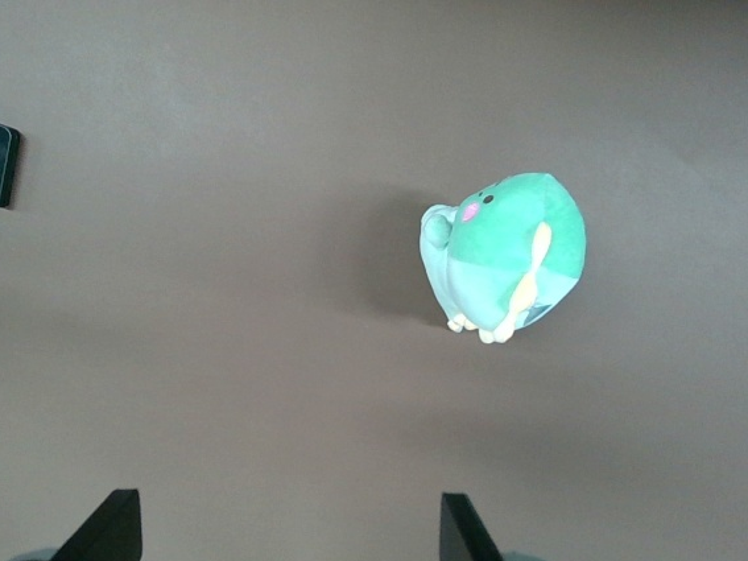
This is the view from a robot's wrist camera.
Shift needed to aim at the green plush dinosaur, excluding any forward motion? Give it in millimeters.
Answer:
right by 142 mm; up by 82 mm
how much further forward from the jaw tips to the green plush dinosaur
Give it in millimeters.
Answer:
about 225 mm
